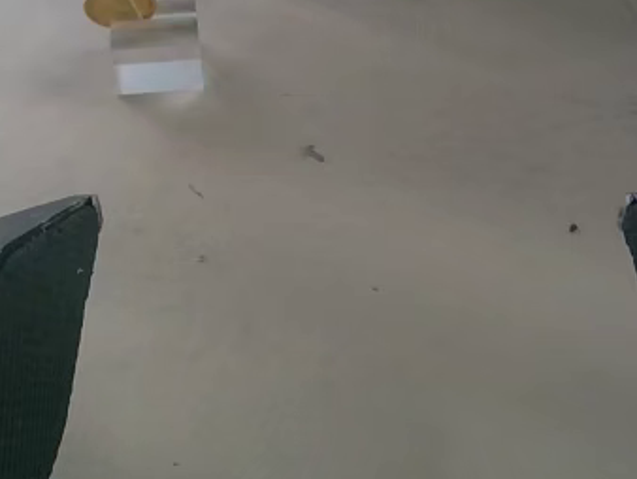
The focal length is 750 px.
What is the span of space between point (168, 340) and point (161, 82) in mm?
98

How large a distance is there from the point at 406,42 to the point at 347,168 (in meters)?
0.070

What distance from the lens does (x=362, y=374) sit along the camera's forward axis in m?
0.170

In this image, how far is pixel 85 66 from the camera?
9.40 inches

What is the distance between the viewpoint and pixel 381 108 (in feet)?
0.775

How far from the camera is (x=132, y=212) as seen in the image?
19.9cm

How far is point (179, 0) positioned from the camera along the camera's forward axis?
0.794ft

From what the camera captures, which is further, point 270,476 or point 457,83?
point 457,83

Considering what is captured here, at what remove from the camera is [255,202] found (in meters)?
0.205

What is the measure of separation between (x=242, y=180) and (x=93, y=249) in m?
0.114

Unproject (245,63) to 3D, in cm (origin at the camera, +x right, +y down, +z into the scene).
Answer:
(-2.4, -6.0, 24.7)

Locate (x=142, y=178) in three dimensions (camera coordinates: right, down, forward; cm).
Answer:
(-4.9, -1.7, 20.7)

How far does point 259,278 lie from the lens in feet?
0.614

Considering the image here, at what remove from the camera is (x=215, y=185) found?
208mm

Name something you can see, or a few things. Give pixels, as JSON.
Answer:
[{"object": "small clear block", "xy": [155, 53]}]

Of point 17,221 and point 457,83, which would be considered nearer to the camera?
point 17,221

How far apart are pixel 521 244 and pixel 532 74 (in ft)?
0.267

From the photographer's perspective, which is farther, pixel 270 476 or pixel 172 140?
pixel 172 140
